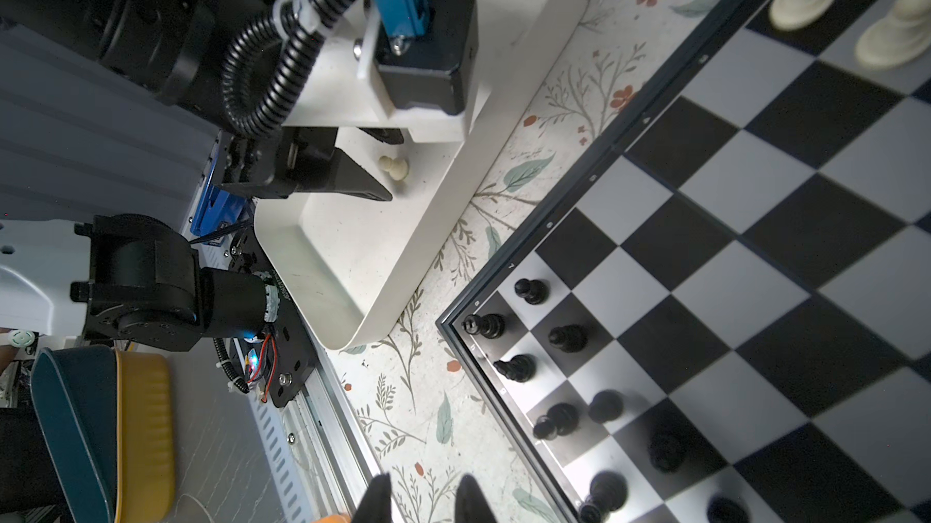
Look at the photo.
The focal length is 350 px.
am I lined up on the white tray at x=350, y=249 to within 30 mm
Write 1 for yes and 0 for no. 0
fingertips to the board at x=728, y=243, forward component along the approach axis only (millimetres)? That'd be 63 mm.
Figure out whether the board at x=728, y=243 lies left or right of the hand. Right, as far as I can tell.
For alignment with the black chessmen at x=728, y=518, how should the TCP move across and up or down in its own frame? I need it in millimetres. You'd move 106 mm right and 30 mm down.
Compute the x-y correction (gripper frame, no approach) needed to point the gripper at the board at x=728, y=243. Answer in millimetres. It's 117 mm right and 45 mm up.
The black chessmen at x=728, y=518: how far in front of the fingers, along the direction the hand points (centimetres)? 1.2 cm along the approach axis.
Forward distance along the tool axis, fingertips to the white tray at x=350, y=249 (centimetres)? The white tray at x=350, y=249 is 22.2 cm ahead.
